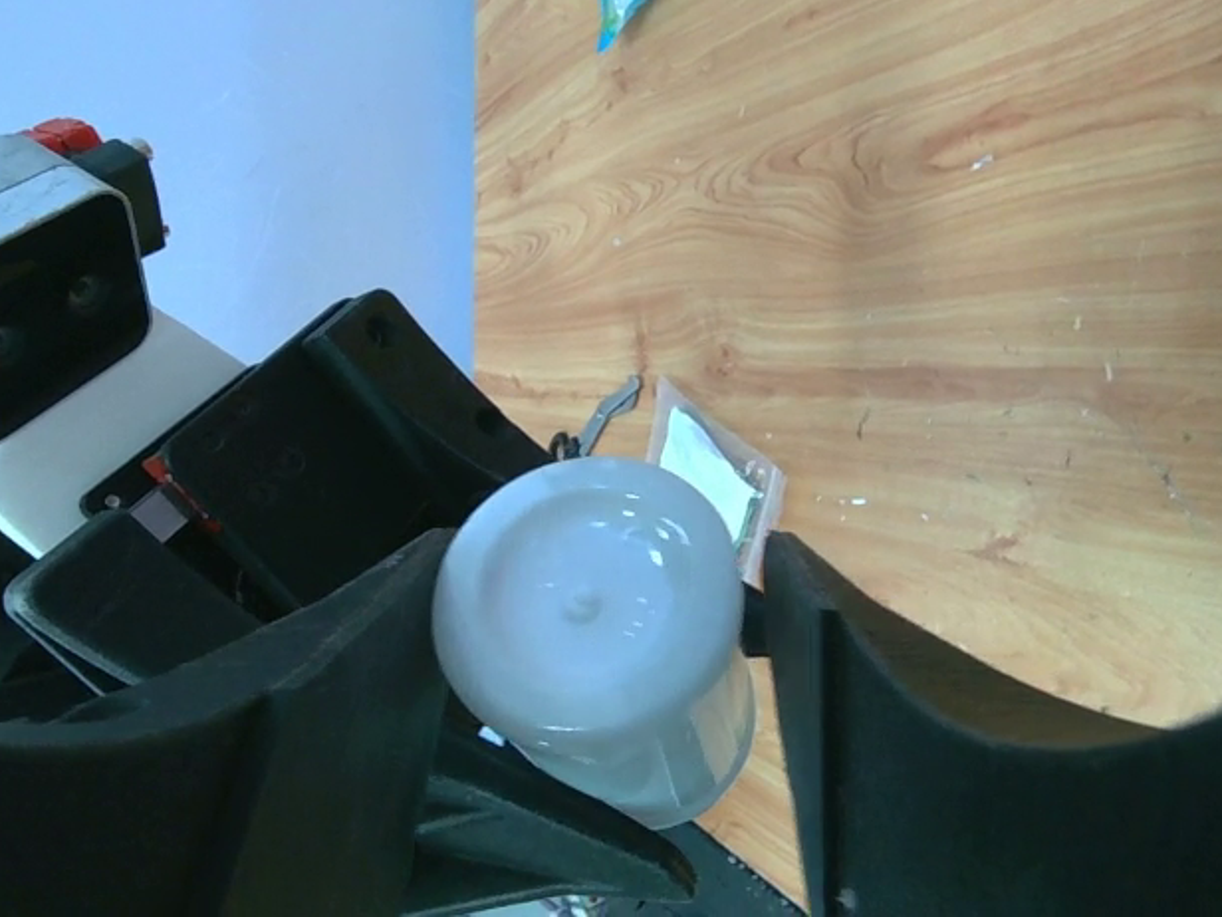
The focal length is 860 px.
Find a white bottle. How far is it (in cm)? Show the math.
Pixel: (586, 618)
Edge pixels: (519, 748), (715, 511)
Size in the image = √((715 − 519)² + (748 − 511)²) = 308 px
Real size ≈ 4.4 cm
Distance = focal length × real size ÷ size in the image = 860 × 4.4 ÷ 308 = 12.3 cm
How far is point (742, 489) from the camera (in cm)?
45.5
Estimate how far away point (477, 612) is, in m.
0.123
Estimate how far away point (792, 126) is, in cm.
42.2
